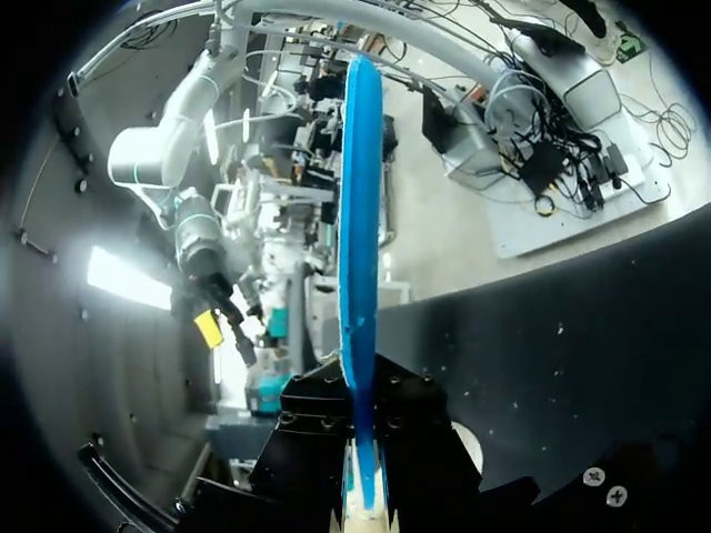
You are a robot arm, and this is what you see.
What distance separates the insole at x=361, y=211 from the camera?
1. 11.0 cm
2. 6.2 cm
2
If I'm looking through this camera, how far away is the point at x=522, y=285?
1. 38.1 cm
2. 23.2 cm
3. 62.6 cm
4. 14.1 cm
4
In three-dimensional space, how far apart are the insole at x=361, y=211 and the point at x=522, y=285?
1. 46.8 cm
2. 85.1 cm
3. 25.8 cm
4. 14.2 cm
4
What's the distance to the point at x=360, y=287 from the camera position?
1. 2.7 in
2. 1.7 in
1
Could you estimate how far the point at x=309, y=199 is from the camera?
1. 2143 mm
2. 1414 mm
1
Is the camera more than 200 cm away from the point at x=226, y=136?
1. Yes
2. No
1
